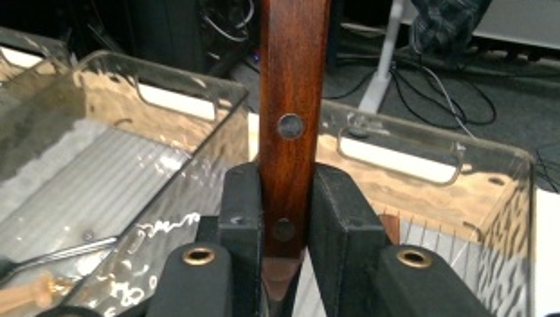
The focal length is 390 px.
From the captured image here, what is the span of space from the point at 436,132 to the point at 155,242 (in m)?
0.191

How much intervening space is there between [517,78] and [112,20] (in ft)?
5.281

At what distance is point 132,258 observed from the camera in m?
0.211

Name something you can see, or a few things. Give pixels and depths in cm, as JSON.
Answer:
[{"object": "wooden-handled fork", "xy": [296, 85], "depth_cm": 8.1}]

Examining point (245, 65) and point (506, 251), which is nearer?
point (506, 251)

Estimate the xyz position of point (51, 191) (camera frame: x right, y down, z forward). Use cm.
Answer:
(-19.4, 2.8, 31.3)

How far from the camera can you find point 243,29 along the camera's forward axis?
1.589 meters

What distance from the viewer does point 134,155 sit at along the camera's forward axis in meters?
0.347

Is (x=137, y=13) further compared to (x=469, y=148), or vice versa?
(x=137, y=13)

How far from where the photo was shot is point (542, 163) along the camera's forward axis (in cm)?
132.5

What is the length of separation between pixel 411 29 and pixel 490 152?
779 millimetres

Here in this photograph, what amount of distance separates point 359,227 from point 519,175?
22.6 centimetres

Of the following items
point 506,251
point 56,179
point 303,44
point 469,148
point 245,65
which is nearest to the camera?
point 303,44

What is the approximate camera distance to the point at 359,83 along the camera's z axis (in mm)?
1636

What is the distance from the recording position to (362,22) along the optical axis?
6.497ft

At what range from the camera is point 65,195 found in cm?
31.1

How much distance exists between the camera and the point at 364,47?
1840 mm

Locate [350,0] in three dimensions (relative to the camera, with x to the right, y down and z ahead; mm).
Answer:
(330, -753, 1919)
